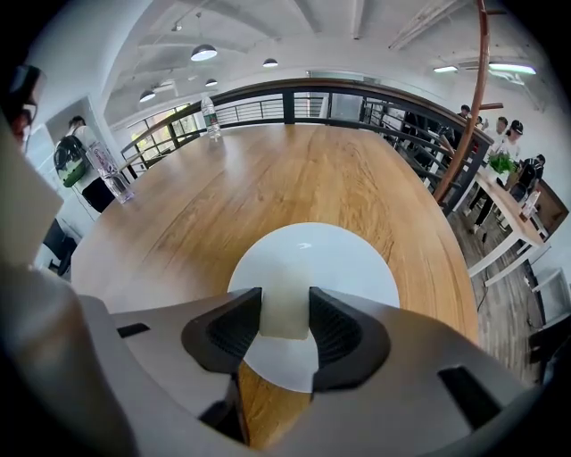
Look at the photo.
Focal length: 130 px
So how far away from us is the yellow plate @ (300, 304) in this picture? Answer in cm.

I can't find the yellow plate in this picture.

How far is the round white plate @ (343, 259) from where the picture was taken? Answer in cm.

It's about 10 centimetres away.

